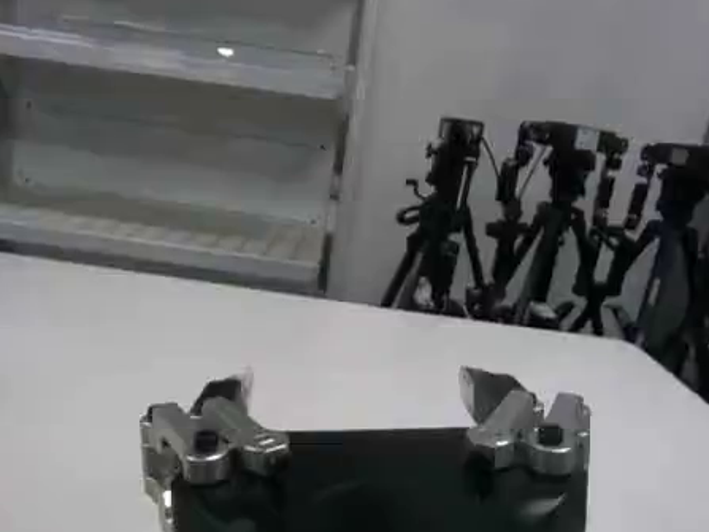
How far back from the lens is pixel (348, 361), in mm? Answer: 545 millimetres
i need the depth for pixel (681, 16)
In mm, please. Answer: 1458 millimetres
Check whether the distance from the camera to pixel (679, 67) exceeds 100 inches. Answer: Nope
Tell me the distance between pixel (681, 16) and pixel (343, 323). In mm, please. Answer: 1443 millimetres
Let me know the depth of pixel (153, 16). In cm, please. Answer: 132.1 centimetres
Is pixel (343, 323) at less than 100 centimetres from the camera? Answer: Yep
